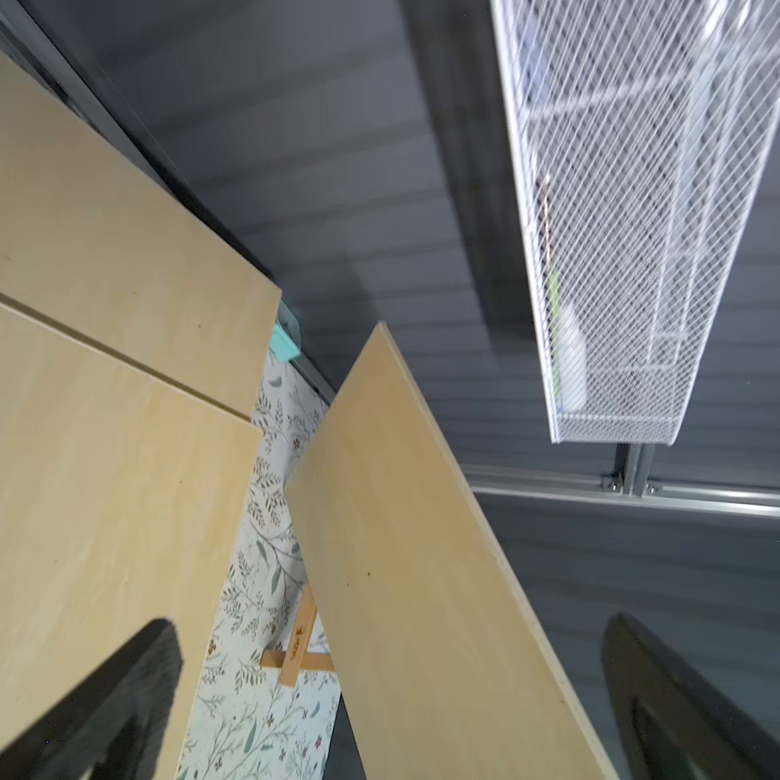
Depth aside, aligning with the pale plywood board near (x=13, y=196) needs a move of 24.3 cm to the left and 6.5 cm up.
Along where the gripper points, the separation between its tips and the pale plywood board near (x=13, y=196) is 24.5 cm.
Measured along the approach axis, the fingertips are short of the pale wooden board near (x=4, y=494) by 15.5 cm.
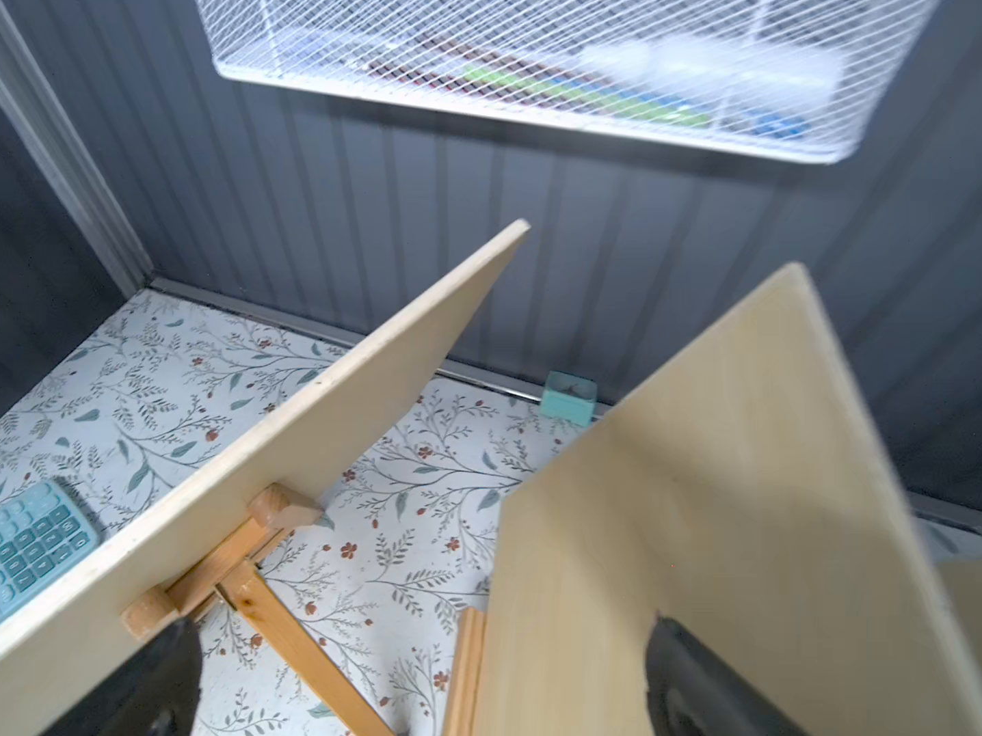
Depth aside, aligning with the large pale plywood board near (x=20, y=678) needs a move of 14.0 cm to the left and 6.5 cm down.
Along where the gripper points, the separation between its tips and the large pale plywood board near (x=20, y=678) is 3.4 cm.
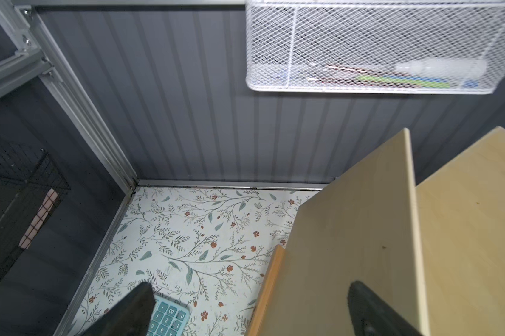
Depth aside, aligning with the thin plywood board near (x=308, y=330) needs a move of 7.6 cm to the right and 19.6 cm down.
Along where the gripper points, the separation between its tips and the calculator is 19.2 cm.
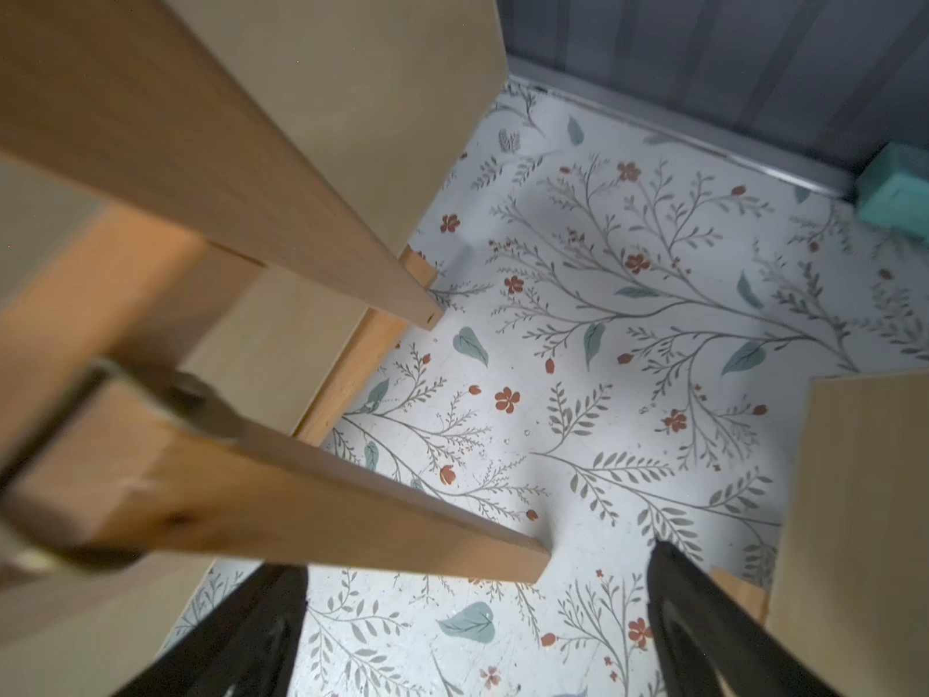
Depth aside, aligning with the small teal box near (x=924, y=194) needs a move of 26.5 cm to the right and 5.7 cm up.
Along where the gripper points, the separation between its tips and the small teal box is 18.8 cm.
